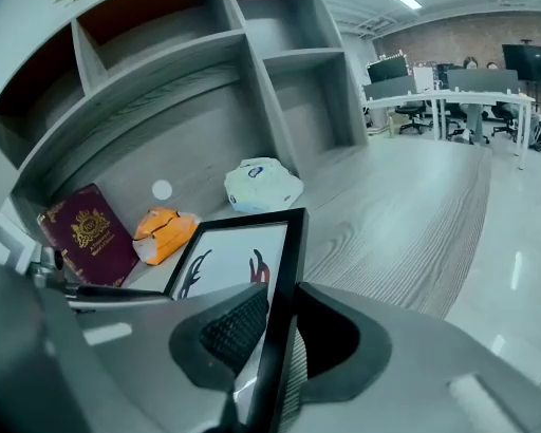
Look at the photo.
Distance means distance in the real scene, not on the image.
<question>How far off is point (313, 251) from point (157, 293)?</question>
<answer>17.7 centimeters</answer>
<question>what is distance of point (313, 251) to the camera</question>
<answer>17.7 centimeters</answer>
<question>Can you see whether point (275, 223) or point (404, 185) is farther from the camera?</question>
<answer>Point (404, 185)</answer>
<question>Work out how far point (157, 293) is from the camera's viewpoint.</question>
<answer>14.6 centimeters</answer>
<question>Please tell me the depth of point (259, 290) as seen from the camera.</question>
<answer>9.9 centimeters</answer>
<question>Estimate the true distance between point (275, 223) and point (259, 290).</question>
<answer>6.4 centimeters</answer>
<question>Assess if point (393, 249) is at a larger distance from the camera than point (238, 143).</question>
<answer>Nope</answer>
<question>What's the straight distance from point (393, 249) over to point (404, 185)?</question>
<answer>13.3 centimeters</answer>
